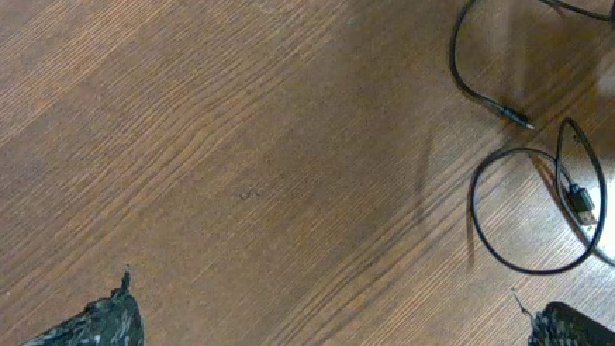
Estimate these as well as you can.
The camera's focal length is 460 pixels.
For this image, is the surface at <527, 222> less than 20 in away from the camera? yes
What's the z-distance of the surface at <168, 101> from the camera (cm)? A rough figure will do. 35 cm
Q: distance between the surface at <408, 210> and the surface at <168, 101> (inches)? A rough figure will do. 8 in
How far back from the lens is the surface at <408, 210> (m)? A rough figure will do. 0.34 m
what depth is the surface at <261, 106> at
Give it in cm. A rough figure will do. 35 cm
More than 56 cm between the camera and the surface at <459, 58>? no
